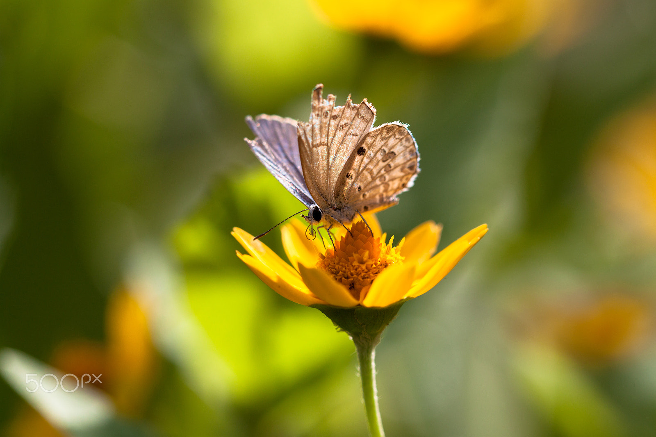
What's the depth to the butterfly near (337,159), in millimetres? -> The camera is 136 mm from the butterfly near (337,159).
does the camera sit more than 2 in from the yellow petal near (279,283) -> Yes
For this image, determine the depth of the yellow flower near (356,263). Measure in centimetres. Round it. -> Close to 13 cm.
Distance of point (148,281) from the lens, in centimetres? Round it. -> Its depth is about 17 cm.
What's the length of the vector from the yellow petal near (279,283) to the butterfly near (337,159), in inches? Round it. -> Looks like 1 in.
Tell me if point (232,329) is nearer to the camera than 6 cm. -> No
